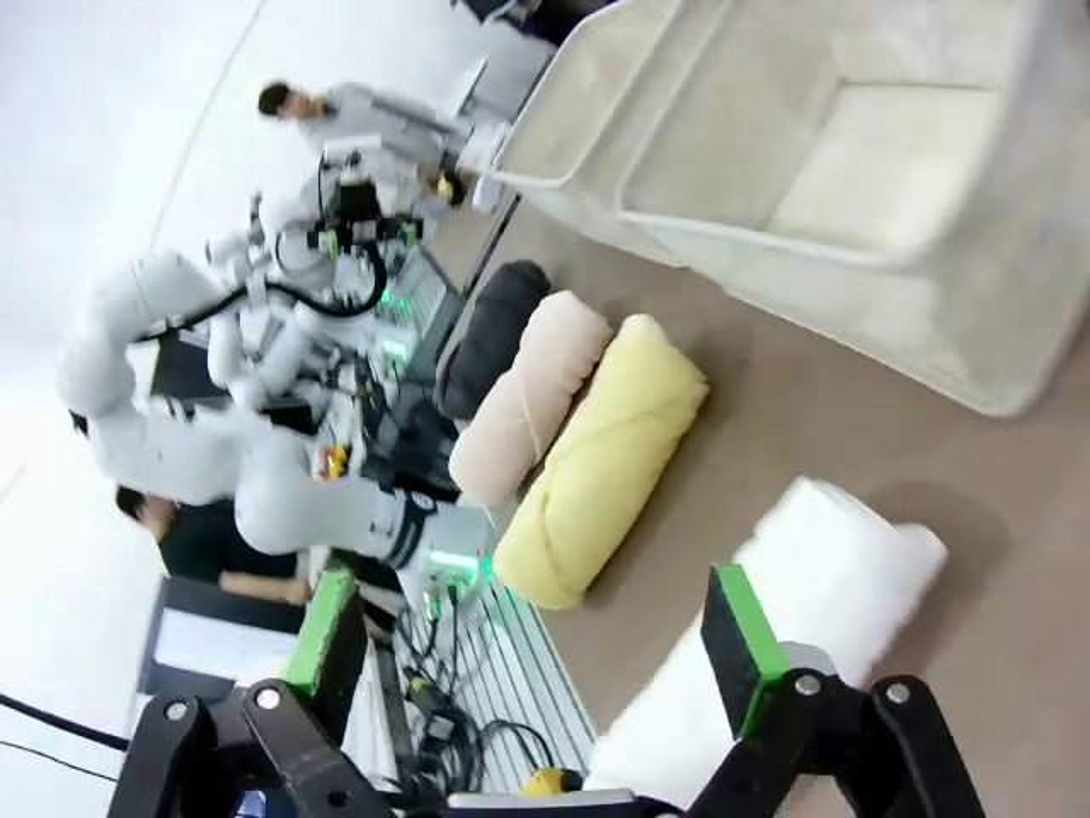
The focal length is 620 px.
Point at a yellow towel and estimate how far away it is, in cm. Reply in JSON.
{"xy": [607, 460], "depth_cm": 42.6}
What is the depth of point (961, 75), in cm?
29.3
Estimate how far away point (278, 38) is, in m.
3.616
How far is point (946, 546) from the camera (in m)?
0.248
